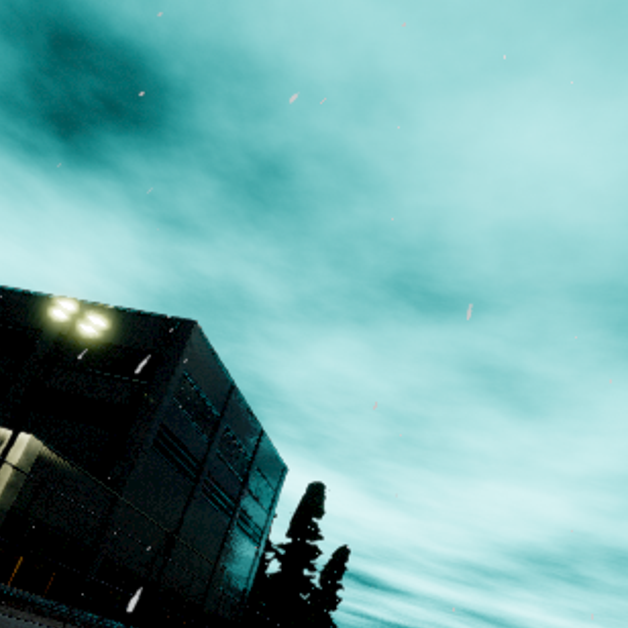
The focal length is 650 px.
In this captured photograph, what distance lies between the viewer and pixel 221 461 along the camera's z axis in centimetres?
4311

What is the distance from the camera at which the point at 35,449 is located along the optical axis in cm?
2507

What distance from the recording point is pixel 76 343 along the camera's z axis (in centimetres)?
3703

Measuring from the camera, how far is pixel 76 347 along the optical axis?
121 ft

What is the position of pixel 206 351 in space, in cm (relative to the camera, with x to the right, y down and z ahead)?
(-637, 224, 3845)

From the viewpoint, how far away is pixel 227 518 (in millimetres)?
45738

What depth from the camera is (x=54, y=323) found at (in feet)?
124

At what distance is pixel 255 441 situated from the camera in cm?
4871

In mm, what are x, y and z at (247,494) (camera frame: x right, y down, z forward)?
(-5001, 13446, 48839)

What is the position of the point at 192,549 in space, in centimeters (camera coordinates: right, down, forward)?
(-752, 1451, 4039)

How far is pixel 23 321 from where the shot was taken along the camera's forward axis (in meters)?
38.4

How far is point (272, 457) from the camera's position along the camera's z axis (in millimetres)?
52926
